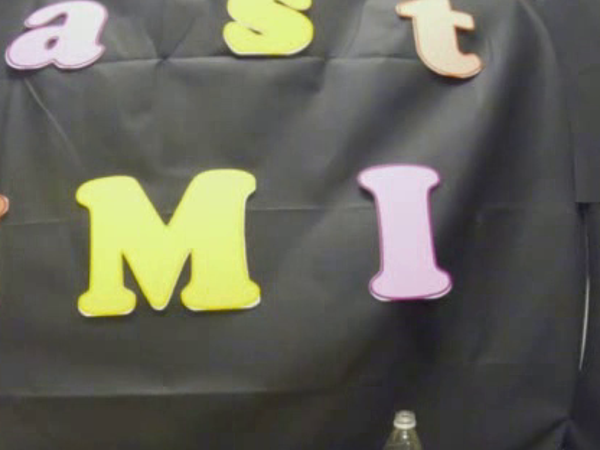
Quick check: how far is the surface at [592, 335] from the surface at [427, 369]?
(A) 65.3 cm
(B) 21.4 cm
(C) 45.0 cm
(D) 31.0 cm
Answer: (C)
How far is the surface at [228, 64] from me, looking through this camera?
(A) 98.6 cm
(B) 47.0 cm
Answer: (A)
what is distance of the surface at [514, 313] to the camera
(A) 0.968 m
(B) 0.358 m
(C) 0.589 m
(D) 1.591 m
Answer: (A)
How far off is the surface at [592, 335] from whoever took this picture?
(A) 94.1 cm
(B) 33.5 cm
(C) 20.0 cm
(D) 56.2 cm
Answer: (A)
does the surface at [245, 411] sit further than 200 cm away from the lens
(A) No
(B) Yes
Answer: (A)
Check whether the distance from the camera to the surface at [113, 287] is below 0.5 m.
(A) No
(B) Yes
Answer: (A)
